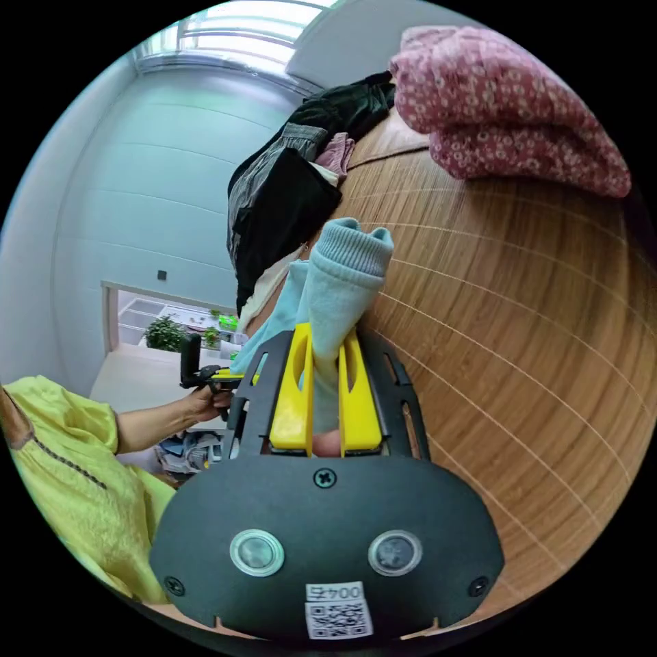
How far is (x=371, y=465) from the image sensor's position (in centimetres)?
4.7

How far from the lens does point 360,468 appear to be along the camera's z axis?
0.046 metres

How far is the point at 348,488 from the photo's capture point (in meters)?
0.042

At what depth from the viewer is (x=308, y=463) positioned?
4.8cm
